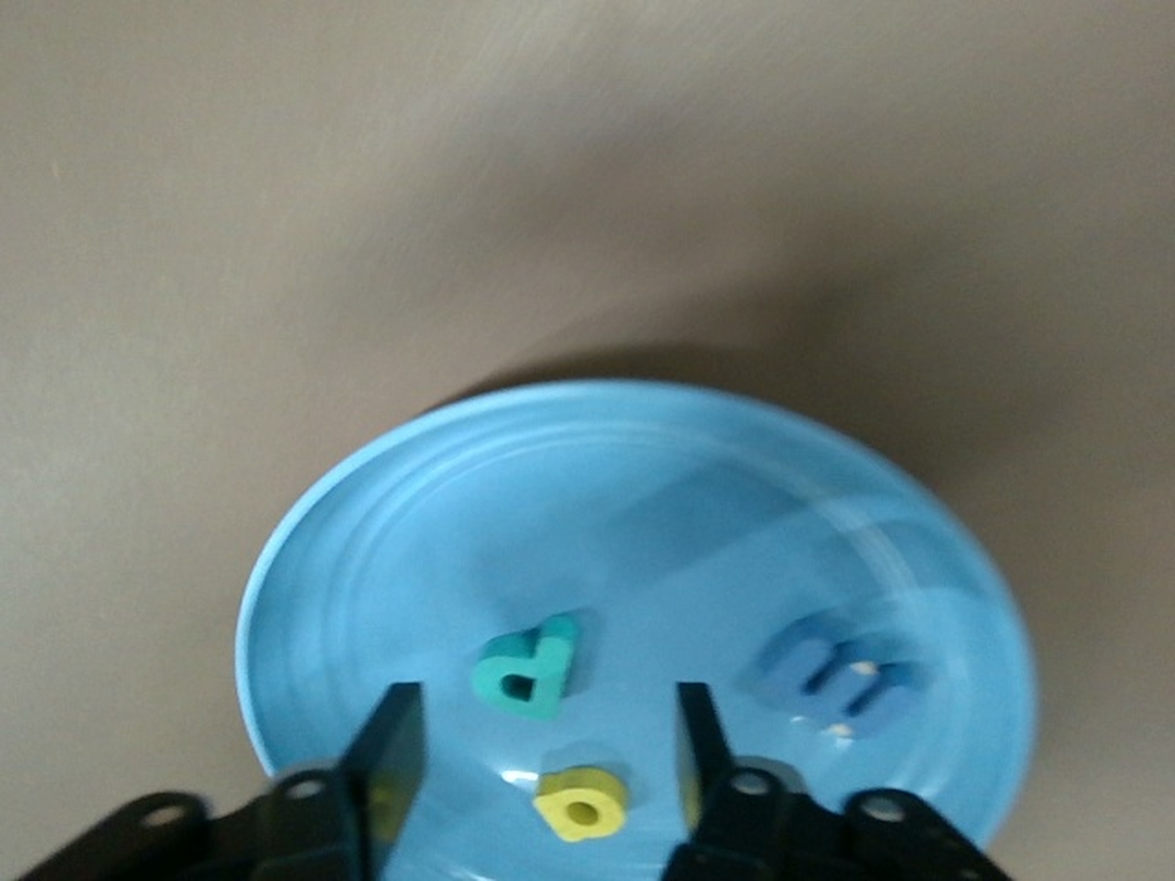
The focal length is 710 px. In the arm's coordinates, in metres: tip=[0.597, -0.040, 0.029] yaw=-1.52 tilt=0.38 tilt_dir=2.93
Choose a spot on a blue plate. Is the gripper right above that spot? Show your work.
Blue plate: pixel (645, 498)
Where the gripper would land: (562, 645)
Offset right in the picture ≈ 0.021 m
Offset up in the picture ≈ 0.041 m
Picture right, in the arm's axes = (cos(yaw), sin(yaw)) = (cos(-1.52), sin(-1.52)) = (0.051, -0.999)
Picture up, in the arm's axes = (-sin(yaw), cos(yaw)) = (0.999, 0.051)
Move = offset right · picture right + offset up · picture up = 0.021 · (0.051, -0.999) + 0.041 · (0.999, 0.051) = (0.042, -0.019) m
New position = tip + move = (0.597, -0.040) + (0.042, -0.019) = (0.639, -0.059) m
Length of the move = √(0.042² + (-0.019)²) = 0.046 m
Lined up (within 0.02 m)? 0.046 ≥ 0.02, so no
